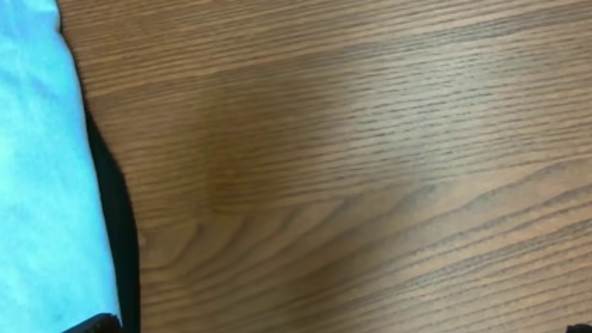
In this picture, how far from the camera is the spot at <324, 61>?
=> Estimated at 279 millimeters.
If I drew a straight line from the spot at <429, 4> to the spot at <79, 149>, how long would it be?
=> Close to 225 millimeters.
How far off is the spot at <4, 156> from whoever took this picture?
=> It's 281 millimeters away.
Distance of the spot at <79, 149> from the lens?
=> I'd estimate 283 millimeters.
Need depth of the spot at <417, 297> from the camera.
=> Estimated at 284 millimeters.
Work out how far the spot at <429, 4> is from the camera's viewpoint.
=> 269 millimeters from the camera.
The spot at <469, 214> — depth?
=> Somewhere near 276 millimeters.
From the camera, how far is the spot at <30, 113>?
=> The depth is 278 millimeters.
